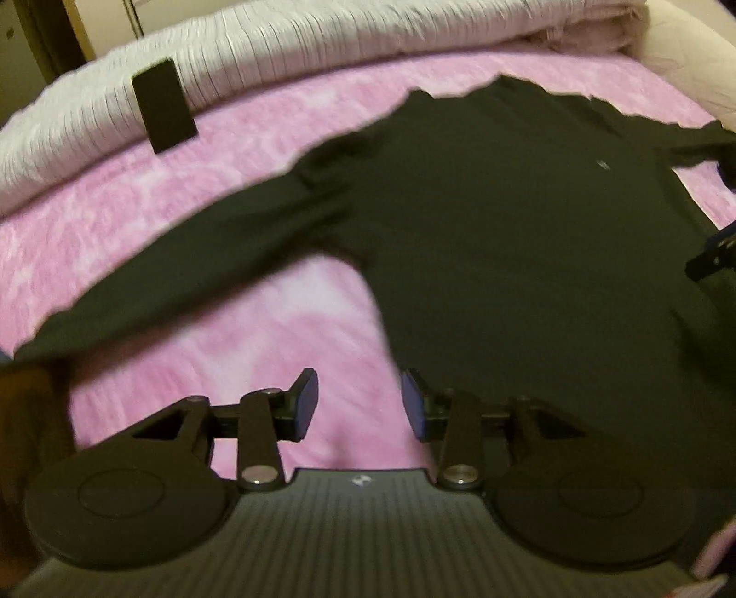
camera range to point x=501, y=122: 38.3 cm
camera range to point x=609, y=149: 34.9 cm
camera range to point x=398, y=106: 41.4 cm
camera range to point x=462, y=344: 23.9 cm
camera range to point x=176, y=137: 43.6 cm
camera range to point x=585, y=286: 25.2 cm
viewer distance to point x=242, y=125: 44.3 cm
line length point x=609, y=149 to point x=462, y=344: 36.8 cm
